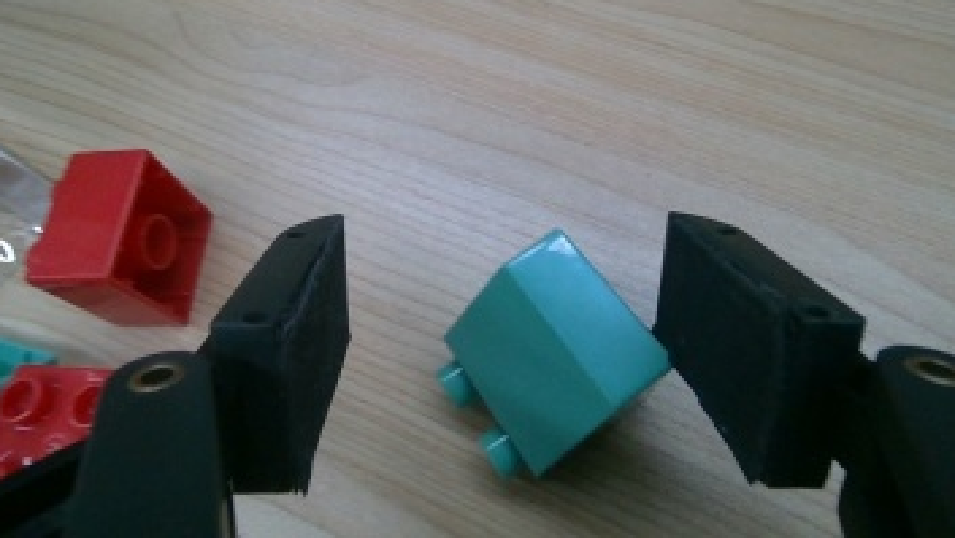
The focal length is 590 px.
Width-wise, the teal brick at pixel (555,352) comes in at 33 millimetres.
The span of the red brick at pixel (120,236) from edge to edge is 35 millimetres.
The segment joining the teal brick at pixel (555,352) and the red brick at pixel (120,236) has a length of 91 millimetres.
